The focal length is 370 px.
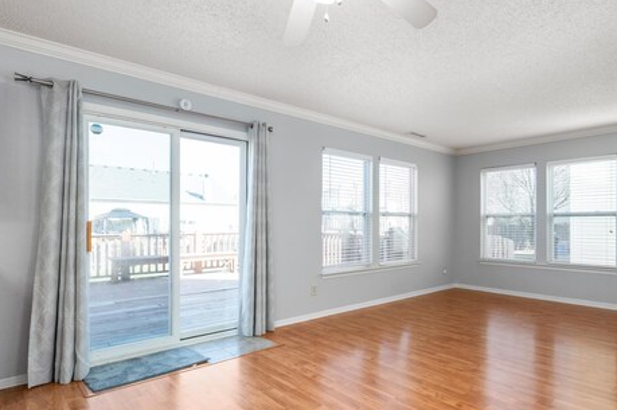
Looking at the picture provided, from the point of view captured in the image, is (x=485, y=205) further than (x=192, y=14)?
Yes

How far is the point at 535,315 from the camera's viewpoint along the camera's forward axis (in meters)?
4.79

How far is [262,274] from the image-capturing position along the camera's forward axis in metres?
4.30

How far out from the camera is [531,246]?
5.94m

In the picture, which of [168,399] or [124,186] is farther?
[124,186]

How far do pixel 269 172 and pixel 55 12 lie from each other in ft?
7.56

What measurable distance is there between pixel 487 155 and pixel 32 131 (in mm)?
6480

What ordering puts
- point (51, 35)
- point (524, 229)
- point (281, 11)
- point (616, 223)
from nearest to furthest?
point (281, 11), point (51, 35), point (616, 223), point (524, 229)

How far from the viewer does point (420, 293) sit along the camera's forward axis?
21.0ft

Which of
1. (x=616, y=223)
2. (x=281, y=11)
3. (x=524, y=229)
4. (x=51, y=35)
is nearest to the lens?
(x=281, y=11)

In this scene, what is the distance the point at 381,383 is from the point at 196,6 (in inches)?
121

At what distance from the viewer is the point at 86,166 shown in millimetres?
3389

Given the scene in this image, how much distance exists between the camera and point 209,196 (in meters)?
4.29

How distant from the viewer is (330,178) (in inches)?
207

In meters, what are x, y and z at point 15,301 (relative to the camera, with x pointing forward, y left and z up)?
(3.16, 2.25, -0.76)

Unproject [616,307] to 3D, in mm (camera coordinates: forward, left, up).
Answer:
(4914, -4480, -1484)

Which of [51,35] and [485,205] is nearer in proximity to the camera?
[51,35]

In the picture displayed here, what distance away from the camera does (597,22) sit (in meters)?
2.48

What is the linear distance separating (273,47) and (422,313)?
3.91m

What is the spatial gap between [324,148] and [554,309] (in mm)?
4084

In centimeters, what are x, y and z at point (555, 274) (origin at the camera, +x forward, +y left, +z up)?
(560, -402, -113)

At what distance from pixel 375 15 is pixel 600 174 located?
15.7ft

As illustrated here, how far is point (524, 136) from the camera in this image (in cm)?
581
